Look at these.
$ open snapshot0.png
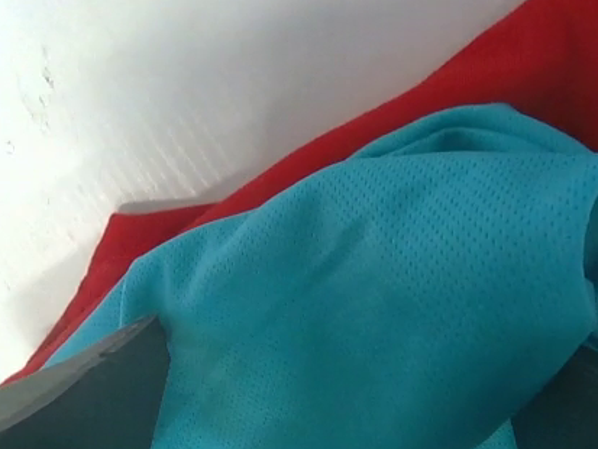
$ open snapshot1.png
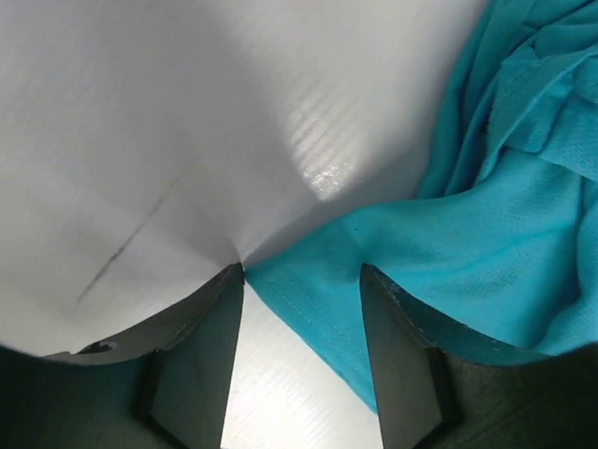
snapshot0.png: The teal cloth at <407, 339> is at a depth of 11.2 cm.
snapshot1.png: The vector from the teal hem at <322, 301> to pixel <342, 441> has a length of 11.4 cm.
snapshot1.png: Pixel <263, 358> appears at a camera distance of 17.6 cm.
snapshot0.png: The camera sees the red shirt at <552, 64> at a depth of 12.3 cm.
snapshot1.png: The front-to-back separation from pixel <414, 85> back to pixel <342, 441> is 8.4 cm.
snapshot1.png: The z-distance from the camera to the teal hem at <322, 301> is 15.7 cm.
